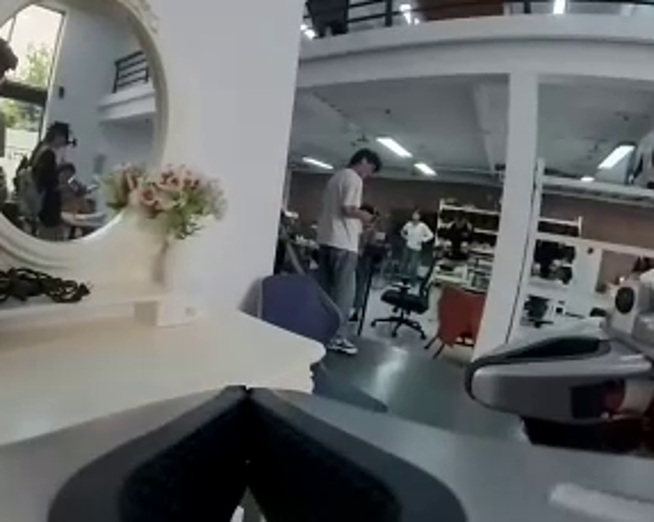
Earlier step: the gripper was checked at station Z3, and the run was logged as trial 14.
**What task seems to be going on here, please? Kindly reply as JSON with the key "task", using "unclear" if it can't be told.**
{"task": "unclear"}

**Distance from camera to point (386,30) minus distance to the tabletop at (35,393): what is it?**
roughly 235.2 centimetres

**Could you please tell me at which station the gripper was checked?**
The gripper was checked at station Z3.

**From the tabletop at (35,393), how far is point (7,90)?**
roughly 56.7 centimetres

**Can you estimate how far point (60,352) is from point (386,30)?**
roughly 330.9 centimetres

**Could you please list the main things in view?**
Mirror, flowers, vanity table, chairs, people, shelves, black gripper, robotic equipment

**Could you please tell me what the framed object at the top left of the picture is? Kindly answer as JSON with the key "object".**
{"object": "mirror"}

